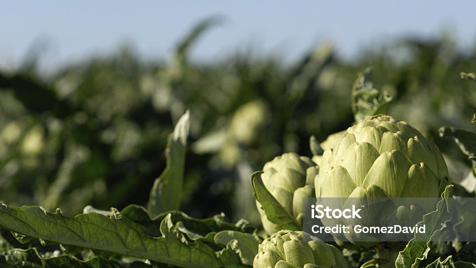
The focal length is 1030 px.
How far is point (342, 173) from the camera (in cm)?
81.0
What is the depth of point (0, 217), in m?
0.83
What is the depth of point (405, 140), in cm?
80.7
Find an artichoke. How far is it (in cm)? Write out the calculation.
Position in the image: (383, 168)
Edges: (321, 159), (446, 176)
Size in the image = √((446 - 321)² + (176 - 159)²) = 126 px
Real size ≈ 9.8 cm
Depth = focal length × real size / size in the image = 1030 × 9.8 / 126 = 80.1 cm
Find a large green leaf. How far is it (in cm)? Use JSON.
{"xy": [109, 235], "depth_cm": 87.5}
